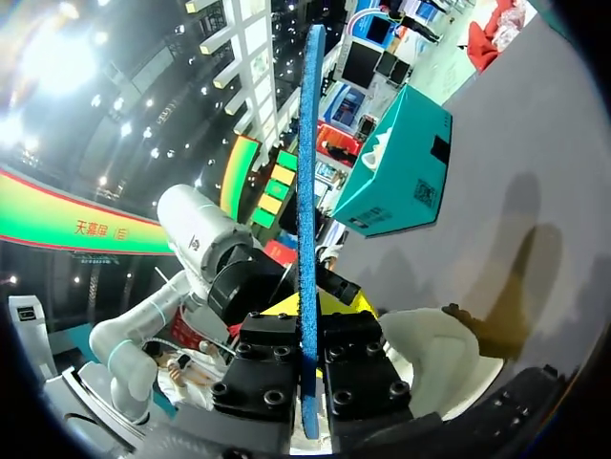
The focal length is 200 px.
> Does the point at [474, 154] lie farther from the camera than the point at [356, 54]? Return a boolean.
false
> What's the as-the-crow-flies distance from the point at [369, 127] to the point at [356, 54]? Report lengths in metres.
Around 2.78 m, point to point.
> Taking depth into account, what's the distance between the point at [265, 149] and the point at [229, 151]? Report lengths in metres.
It's about 1.67 m.
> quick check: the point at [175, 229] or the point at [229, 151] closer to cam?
The point at [175, 229].
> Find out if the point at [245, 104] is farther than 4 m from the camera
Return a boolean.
true
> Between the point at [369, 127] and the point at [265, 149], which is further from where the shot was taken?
It would be the point at [265, 149].
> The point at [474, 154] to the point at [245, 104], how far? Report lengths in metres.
It comes to 8.33 m.
